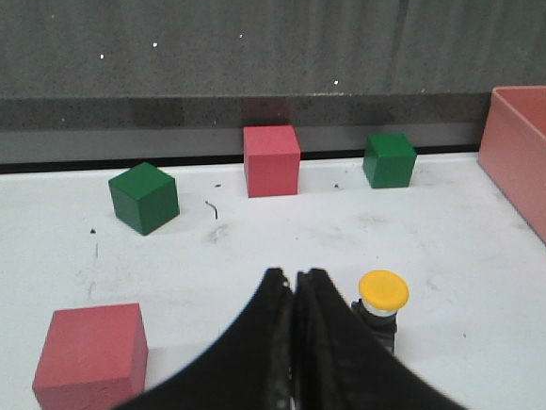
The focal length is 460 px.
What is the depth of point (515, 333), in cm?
41.7
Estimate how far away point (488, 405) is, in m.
0.363
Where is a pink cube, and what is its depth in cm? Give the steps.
Location: (94, 356)
Edges: (36, 373), (146, 362)
Size in the image = sqrt((146 - 36)**2 + (373 - 362)**2) = 111 px
Actual size ~ 7.5 cm
Distance = focal length * actual size / size in the image = 460 * 7.5 / 111 = 31.1 cm
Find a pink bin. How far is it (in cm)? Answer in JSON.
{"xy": [541, 139], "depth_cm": 48.9}
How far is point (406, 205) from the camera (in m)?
0.549
